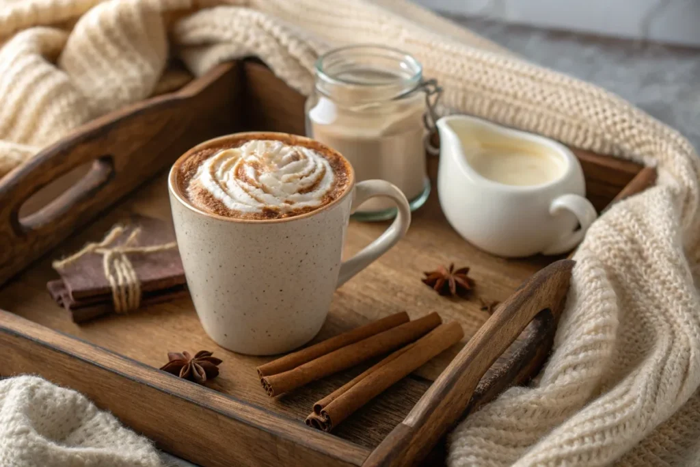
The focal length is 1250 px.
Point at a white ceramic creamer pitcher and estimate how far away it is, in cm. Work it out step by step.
Pixel: (510, 188)
Edges: (440, 143), (583, 234)
Span in the image = √((583 - 440)² + (234 - 143)²) = 169 px
Actual span ≈ 9.5 cm
Distance = focal length × actual span / span in the image = 1250 × 9.5 / 169 = 70.3 cm
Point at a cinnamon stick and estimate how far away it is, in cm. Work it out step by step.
Pixel: (348, 355)
Edges: (264, 388), (441, 320)
Span in the image = √((441 - 264)² + (388 - 320)²) = 190 px
Actual span ≈ 9.4 cm
Distance = focal length × actual span / span in the image = 1250 × 9.4 / 190 = 61.8 cm
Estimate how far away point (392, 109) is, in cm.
72.2
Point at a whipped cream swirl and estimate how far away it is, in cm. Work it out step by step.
Pixel: (266, 178)
Edges: (195, 176), (334, 178)
Span in the image = √((334 - 195)² + (178 - 176)²) = 139 px
Actual span ≈ 6.7 cm
Distance = focal length × actual span / span in the image = 1250 × 6.7 / 139 = 60.3 cm
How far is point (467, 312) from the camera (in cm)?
66.6
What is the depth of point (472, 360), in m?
0.553
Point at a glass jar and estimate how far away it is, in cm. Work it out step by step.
Pixel: (374, 119)
Edges: (348, 47), (411, 209)
Span in the image = √((411 - 348)² + (209 - 47)²) = 174 px
Actual span ≈ 10.1 cm
Distance = focal length × actual span / span in the image = 1250 × 10.1 / 174 = 72.6 cm
